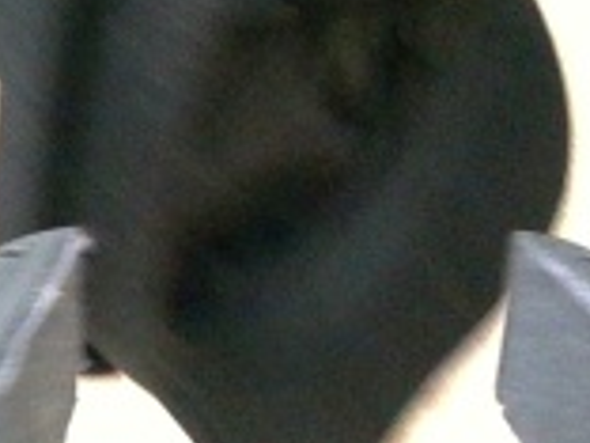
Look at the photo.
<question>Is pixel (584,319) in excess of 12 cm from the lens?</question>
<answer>No.</answer>
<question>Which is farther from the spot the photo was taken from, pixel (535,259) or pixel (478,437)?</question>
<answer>pixel (478,437)</answer>
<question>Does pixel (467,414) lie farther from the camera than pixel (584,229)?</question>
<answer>No.</answer>
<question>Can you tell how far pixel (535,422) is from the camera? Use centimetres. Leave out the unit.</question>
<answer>10.3</answer>
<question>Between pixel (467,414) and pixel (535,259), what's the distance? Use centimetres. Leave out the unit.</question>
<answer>21.9</answer>
